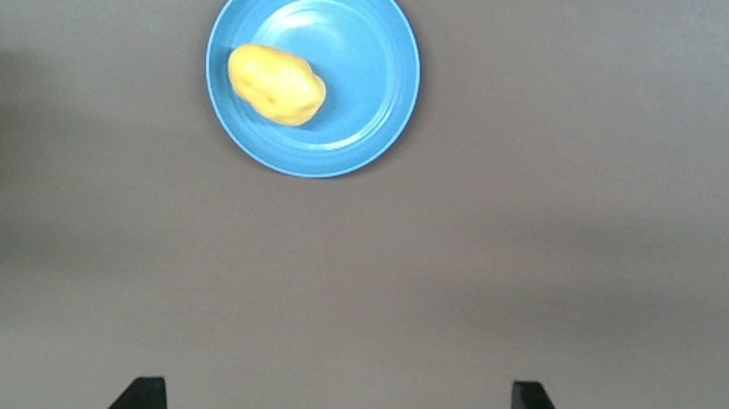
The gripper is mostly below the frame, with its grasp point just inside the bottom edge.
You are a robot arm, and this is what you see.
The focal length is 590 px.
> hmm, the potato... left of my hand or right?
left
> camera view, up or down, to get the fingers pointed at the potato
up
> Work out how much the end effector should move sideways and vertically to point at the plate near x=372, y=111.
right: 4 millimetres, up: 80 millimetres
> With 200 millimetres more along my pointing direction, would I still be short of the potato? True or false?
true
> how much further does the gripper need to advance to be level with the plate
about 415 millimetres
